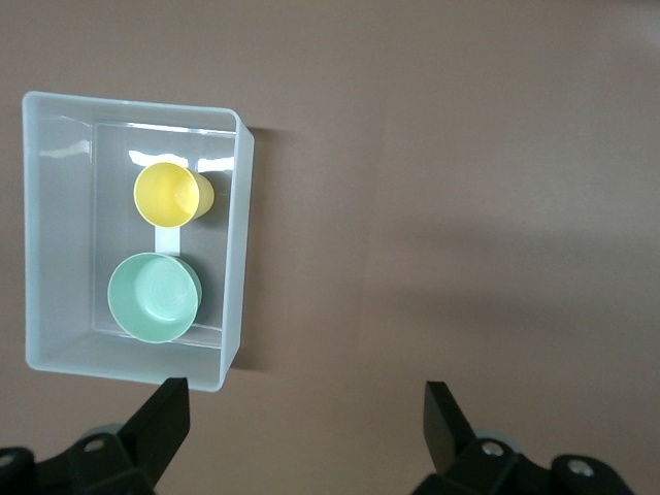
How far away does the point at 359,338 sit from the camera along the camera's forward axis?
554mm

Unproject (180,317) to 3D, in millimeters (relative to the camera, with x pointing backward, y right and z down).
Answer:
(-563, -215, 92)

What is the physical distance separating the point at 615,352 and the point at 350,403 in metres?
0.370

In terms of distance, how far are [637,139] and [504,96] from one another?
178mm

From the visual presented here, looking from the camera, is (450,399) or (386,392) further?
(386,392)

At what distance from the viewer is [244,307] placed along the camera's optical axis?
0.559m

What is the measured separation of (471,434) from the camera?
0.117 metres

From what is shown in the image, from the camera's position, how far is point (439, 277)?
21.17 inches

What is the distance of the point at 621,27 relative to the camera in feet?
1.601

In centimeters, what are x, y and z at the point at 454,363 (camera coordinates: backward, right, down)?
(-55.2, 16.8, 15.5)

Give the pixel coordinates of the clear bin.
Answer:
(238, 237)

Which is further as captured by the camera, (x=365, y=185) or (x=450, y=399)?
(x=365, y=185)

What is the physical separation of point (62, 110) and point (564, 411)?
76.1 centimetres

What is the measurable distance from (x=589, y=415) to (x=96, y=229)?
2.416 ft

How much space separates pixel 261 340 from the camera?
0.563 metres

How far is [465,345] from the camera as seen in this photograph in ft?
1.799

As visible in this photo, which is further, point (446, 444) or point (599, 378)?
point (599, 378)

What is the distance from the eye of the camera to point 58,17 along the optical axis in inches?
20.36
